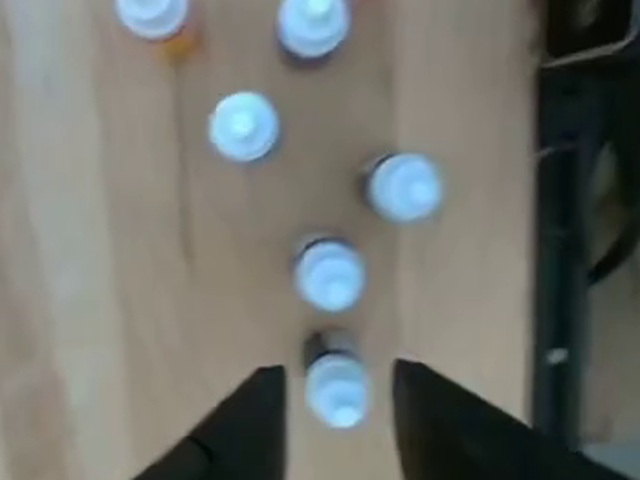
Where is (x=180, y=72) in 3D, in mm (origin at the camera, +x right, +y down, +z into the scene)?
(-43, -51, 183)

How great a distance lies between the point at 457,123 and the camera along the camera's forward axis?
0.193 meters

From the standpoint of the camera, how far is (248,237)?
0.192 meters

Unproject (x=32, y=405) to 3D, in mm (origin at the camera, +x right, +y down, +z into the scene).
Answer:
(-99, 57, 194)

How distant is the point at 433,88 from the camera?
0.191 metres

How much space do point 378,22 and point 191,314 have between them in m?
0.109

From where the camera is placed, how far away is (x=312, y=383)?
0.549 ft

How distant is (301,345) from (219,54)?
0.319ft

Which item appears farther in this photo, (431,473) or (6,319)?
(6,319)

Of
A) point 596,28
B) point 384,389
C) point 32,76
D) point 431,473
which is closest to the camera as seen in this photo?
point 431,473

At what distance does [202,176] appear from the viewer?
18.8 centimetres

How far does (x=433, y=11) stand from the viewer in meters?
0.187

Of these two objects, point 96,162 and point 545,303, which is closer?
point 96,162

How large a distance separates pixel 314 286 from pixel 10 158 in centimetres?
10.7

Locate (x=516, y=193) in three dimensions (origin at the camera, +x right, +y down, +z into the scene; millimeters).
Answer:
(63, -15, 198)

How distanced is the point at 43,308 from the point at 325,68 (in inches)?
4.72

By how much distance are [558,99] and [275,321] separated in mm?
114

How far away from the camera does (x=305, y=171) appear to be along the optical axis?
19.1 cm

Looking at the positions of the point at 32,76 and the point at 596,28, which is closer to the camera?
the point at 596,28

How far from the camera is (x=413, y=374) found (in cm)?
9.8

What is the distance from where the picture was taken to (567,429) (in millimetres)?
214

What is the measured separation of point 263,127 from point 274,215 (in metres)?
0.048

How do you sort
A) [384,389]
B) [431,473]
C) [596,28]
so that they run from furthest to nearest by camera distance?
[384,389] → [596,28] → [431,473]
